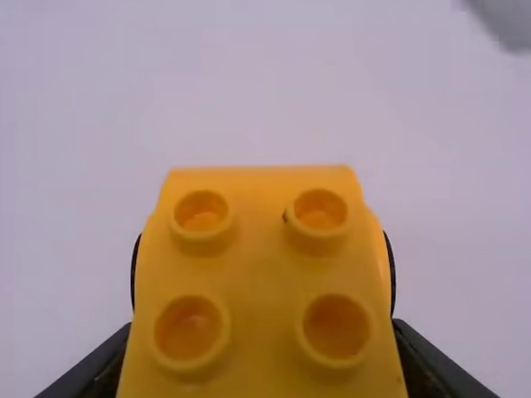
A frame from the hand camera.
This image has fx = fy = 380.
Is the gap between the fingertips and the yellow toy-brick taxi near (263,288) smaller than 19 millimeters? No
